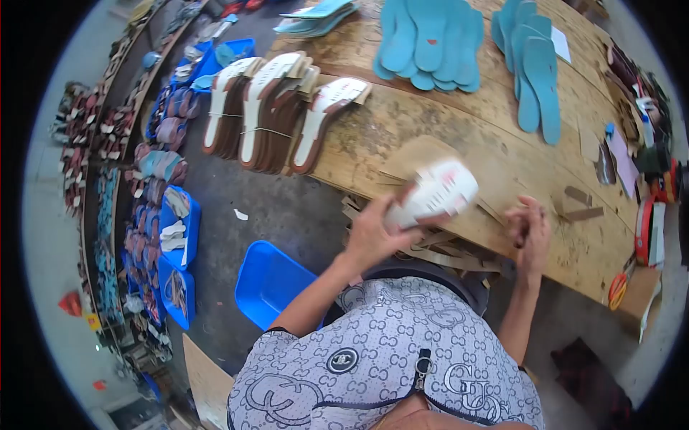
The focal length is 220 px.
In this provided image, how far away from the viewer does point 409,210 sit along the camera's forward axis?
318 millimetres

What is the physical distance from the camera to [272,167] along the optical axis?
0.432m

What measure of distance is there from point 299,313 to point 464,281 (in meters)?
0.348

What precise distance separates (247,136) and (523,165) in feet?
1.762

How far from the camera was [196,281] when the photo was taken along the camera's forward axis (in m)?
1.512

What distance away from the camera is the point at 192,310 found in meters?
1.479

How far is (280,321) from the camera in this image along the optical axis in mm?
338

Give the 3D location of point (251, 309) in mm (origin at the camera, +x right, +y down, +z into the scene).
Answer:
(-690, 605, 1194)

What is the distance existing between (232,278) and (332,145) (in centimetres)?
149.5

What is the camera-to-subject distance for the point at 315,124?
392mm

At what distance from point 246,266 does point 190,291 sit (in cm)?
96.4

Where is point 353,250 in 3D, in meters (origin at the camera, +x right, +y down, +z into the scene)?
(-0.011, 0.057, 0.351)

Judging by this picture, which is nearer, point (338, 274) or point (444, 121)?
point (338, 274)

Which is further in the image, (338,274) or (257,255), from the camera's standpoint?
(257,255)

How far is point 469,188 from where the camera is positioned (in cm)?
30.6

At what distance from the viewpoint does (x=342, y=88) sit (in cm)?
39.4

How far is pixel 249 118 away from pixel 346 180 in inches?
8.76

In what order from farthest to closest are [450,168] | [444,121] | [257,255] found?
[257,255], [444,121], [450,168]

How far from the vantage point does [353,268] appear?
344mm

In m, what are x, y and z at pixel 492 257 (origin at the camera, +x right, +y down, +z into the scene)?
(0.317, 0.101, 0.453)

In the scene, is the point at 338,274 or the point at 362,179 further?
the point at 362,179

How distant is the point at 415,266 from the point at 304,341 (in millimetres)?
294

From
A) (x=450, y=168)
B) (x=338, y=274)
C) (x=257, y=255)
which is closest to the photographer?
(x=450, y=168)
